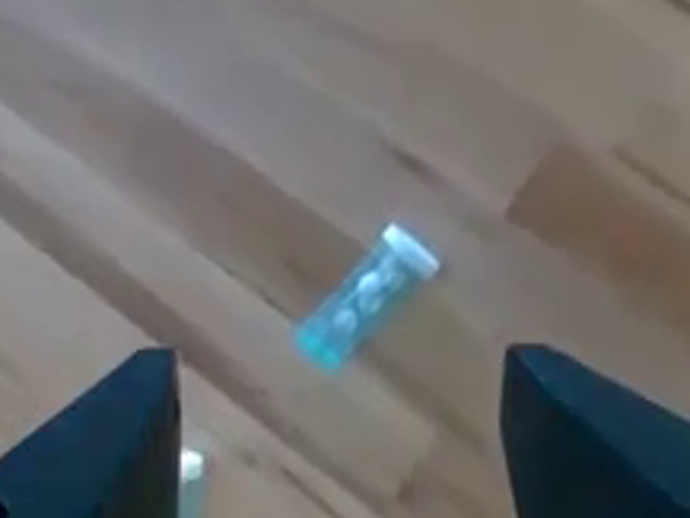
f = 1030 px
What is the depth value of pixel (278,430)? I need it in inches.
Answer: Roughly 17.3 inches.
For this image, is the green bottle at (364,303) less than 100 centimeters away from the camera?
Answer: Yes.
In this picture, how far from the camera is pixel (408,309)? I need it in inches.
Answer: Roughly 17.0 inches.
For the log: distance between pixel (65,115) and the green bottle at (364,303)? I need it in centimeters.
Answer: Roughly 16.1 centimeters.
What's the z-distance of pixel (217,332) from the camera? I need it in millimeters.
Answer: Roughly 445 millimeters.
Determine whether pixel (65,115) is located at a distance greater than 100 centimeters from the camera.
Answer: No.
